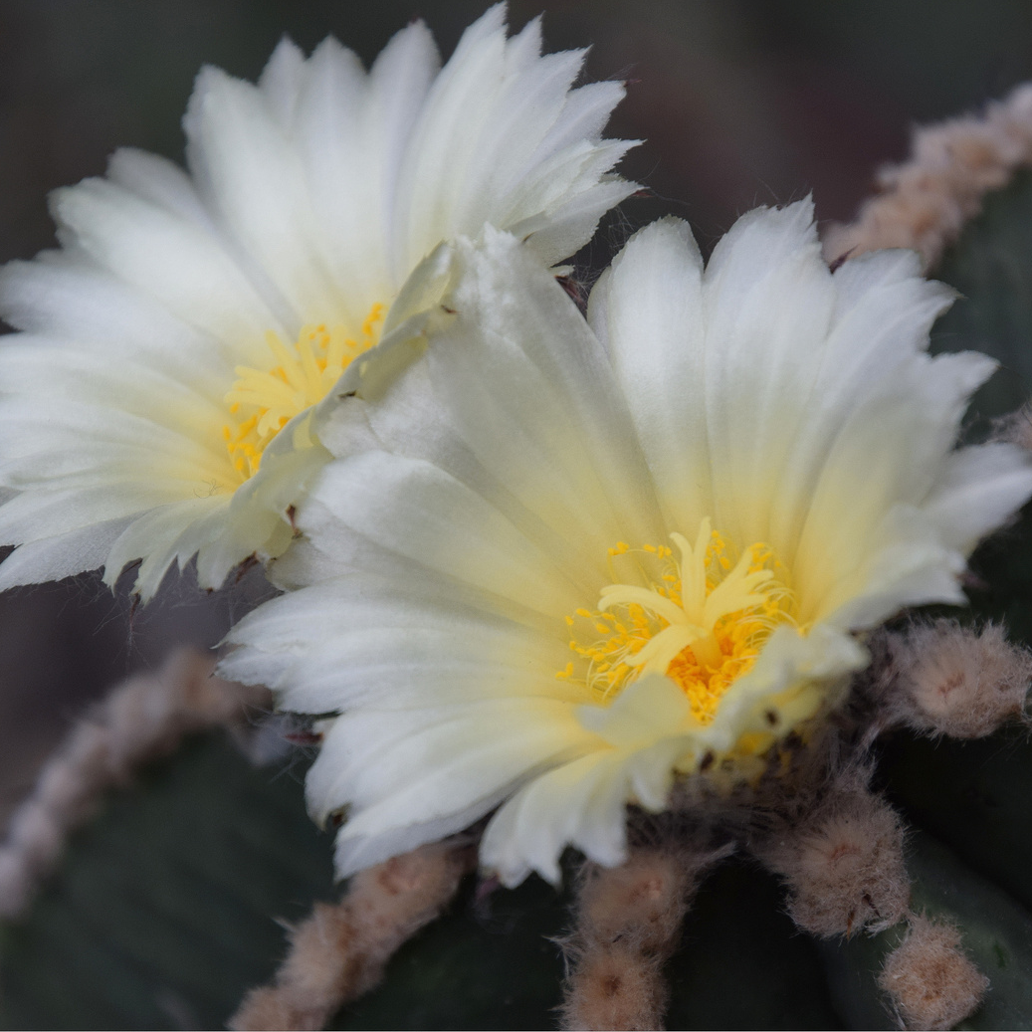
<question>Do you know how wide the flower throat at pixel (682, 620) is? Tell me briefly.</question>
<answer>roughly 0.6 in</answer>
